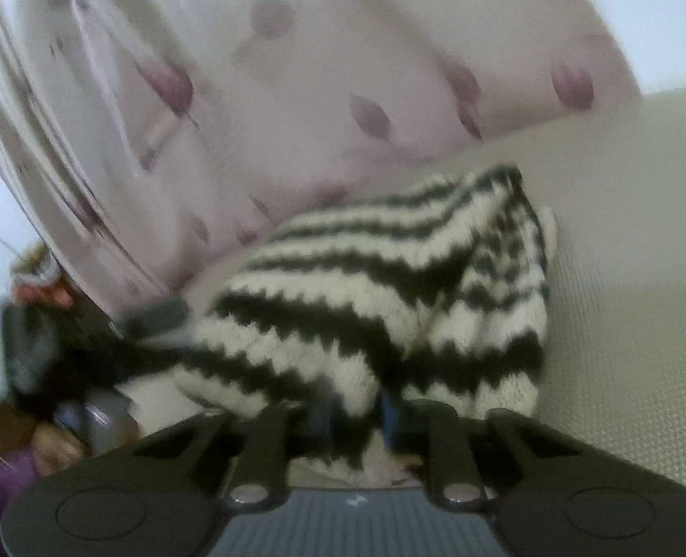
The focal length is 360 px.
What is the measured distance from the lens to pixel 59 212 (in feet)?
3.17

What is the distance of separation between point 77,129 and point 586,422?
103.4 cm

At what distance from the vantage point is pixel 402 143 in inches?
20.73

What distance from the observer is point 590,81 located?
33.1cm

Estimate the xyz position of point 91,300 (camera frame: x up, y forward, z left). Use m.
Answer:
(-0.066, 1.049, 0.893)

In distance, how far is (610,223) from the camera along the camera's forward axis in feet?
0.67

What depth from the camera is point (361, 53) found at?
1.459 feet

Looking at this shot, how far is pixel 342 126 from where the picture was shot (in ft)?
1.76

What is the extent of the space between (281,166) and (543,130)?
42.5 centimetres

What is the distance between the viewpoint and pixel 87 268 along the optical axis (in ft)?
3.38

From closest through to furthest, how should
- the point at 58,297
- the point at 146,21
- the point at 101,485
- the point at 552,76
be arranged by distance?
the point at 101,485 < the point at 552,76 < the point at 146,21 < the point at 58,297

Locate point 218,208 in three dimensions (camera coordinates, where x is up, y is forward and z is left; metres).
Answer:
(0.151, 0.725, 0.265)

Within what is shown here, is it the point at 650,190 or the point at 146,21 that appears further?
the point at 146,21

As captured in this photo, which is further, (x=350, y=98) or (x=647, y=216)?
(x=350, y=98)

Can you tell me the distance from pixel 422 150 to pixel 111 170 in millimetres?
722

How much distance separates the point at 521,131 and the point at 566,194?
208 mm

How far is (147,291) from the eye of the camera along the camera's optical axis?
93.8cm

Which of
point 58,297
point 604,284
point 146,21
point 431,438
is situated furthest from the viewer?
point 58,297

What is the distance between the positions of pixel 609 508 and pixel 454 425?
0.138ft

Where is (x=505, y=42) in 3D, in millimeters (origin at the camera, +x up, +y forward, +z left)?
(299, 346, -201)

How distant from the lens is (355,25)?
415 millimetres

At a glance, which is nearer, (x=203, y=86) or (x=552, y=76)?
(x=552, y=76)

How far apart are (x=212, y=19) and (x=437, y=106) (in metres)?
0.39
